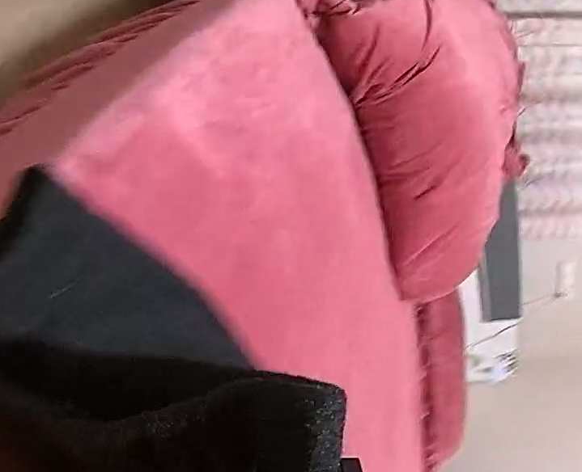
Depth ordering question: pixel 570,423 in front of the pink velvety bed cover at 167,162 relative to the camera? If something is missing from the image, reply n/a.
Answer:
no
please estimate depth for pixel 150,0
Answer:
That's 48.1 inches.
Work out how far pixel 106,118 is from the camera's viewpoint.
Answer:
Roughly 14.2 inches from the viewpoint.
